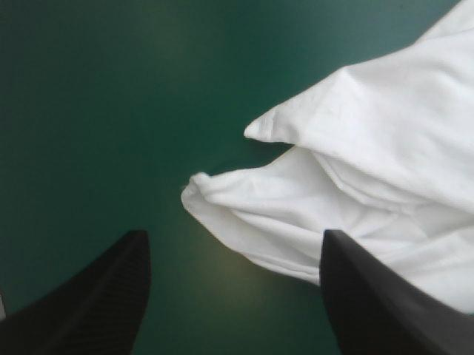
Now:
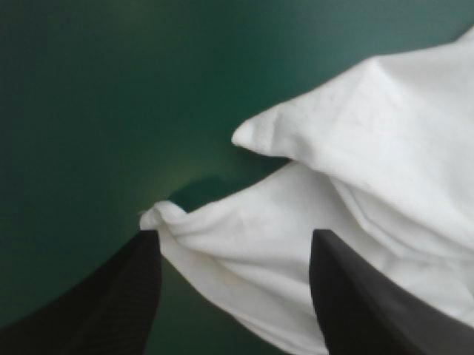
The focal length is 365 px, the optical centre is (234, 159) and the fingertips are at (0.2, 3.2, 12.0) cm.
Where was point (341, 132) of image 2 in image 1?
[318, 120]
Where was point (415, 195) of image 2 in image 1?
[372, 158]
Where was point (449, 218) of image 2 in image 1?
[397, 172]
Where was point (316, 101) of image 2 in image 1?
[301, 101]
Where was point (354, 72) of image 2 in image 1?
[329, 79]
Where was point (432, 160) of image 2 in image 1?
[384, 134]
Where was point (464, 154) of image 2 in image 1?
[407, 128]
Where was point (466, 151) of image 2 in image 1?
[409, 126]
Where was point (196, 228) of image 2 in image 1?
[218, 187]
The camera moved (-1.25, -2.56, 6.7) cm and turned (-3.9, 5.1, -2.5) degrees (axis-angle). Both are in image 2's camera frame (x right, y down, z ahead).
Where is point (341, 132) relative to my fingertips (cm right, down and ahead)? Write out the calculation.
Same point in image 1: (318, 120)
Lens distortion: small
Without the rotation = (318, 120) rotated by (3.9, -5.1, 2.5) degrees = (287, 98)
Shift in x = 287 − 341 = -54 px
Pixels from centre = 287 − 234 = 53 px
Depth = (focal length × move right − pixels from centre × move ahead) / shift = (365 × (-1.25) − 53 × 6.7) / (-54) = (-456.25 − 355.1) / (-54) = -811.35 / (-54) = 15.0 cm
Right of the camera = (x − centre x) × depth / focal length = (341 − 234) × 15.0 / 365 = 4.4 cm
Down from the camera = (y − centre y) × depth / focal length = (132 − 159) × 15.0 / 365 = -1.1 cm
Offset = (right, down, depth) − fingertips = (4.4, -1.1, 15.0) − (0.2, 3.2, 12.0) = (4.2, -4.3, 3.0) cm
Between the fingers? no
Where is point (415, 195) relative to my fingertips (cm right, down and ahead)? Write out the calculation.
Same point in image 1: (372, 158)
Lens distortion: small
Without the rotation = (372, 158) rotated by (3.9, -5.1, 2.5) degrees = (337, 139)
Shift in x = 337 − 415 = -78 px
Pixels from centre = 337 − 234 = 103 px
Depth = (focal length × move right − pixels from centre × move ahead) / shift = (365 × (-1.25) − 103 × 6.7) / (-78) = (-456.25 − 690.1) / (-78) = -1146.35 / (-78) = 14.7 cm
Right of the camera = (x − centre x) × depth / focal length = (415 − 234) × 14.7 / 365 = 7.3 cm
Down from the camera = (y − centre y) × depth / focal length = (195 − 159) × 14.7 / 365 = 1.4 cm
Offset = (right, down, depth) − fingertips = (7.3, 1.4, 14.7) − (0.2, 3.2, 12.0) = (7.1, -1.8, 2.7) cm
Between the fingers? no
